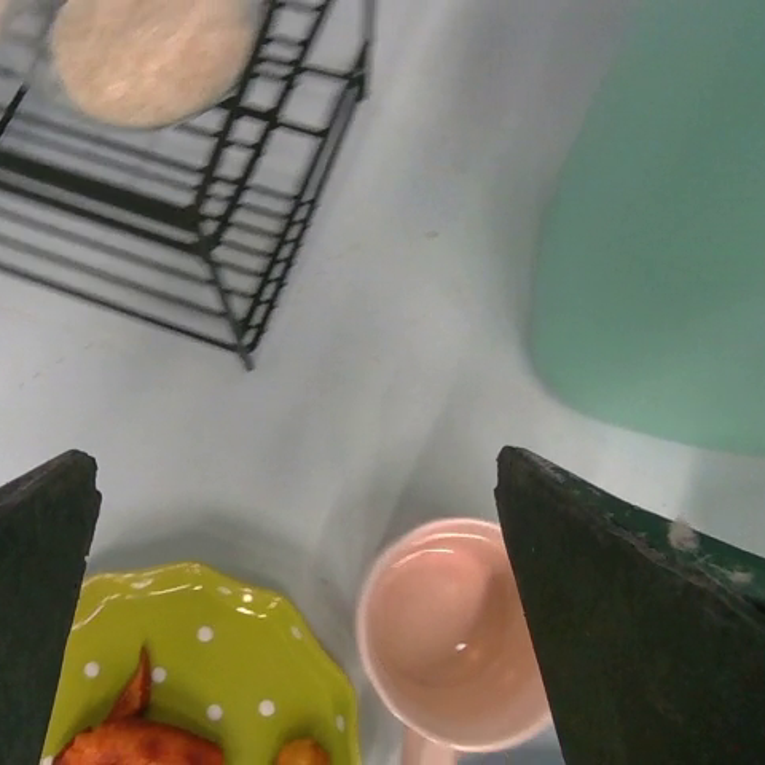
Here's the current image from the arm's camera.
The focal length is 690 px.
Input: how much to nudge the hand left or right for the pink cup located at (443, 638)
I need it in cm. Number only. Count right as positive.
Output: 7.5
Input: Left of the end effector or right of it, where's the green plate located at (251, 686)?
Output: left
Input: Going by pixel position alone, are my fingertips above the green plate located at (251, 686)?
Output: yes
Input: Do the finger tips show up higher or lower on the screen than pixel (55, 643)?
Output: higher
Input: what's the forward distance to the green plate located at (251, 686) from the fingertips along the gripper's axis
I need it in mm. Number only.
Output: 19
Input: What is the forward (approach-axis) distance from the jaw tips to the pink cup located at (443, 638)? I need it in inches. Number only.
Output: 1.6
